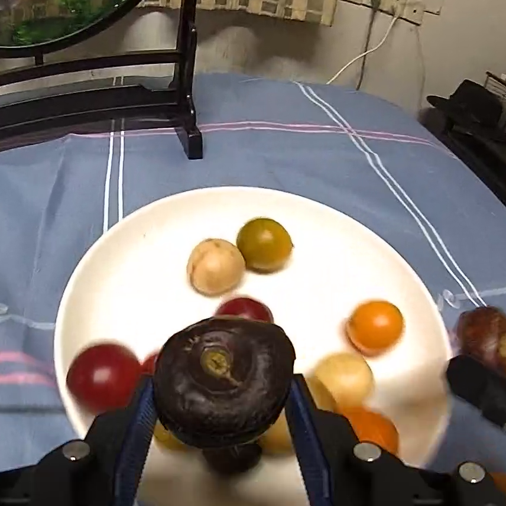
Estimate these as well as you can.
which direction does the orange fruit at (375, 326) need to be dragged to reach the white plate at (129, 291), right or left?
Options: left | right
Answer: left
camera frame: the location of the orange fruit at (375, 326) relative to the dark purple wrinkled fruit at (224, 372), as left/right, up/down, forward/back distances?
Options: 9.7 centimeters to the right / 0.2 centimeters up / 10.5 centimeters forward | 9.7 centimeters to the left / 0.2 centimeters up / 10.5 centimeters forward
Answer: 9.7 centimeters to the right / 0.2 centimeters up / 10.5 centimeters forward
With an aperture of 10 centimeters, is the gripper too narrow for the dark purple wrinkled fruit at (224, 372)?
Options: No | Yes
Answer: No
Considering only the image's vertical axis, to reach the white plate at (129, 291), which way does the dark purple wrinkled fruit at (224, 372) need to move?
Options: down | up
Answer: up
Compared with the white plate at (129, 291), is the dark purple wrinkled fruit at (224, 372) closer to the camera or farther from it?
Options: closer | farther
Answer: closer
